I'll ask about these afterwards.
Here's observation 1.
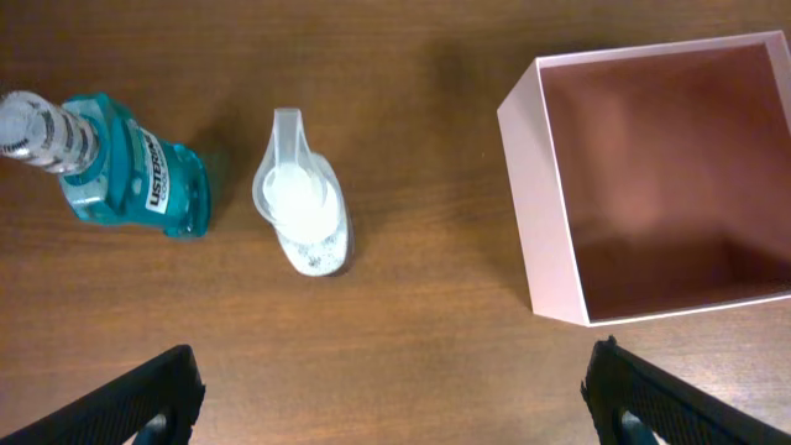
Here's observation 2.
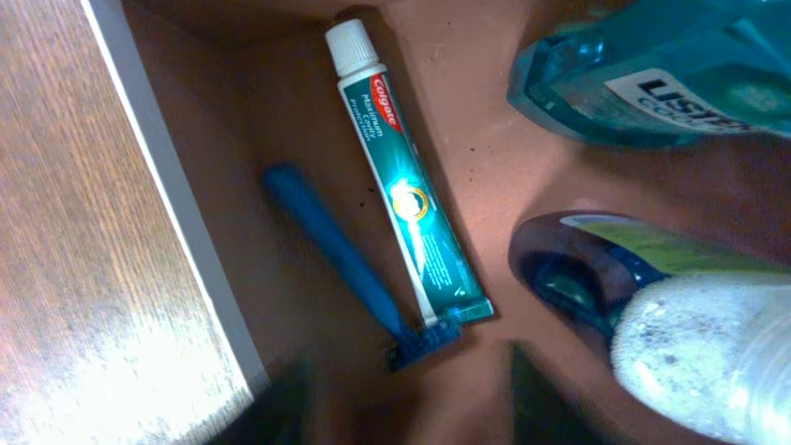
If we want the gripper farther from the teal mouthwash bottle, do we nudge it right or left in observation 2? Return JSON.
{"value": "left"}
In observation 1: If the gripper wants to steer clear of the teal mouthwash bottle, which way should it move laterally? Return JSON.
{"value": "right"}
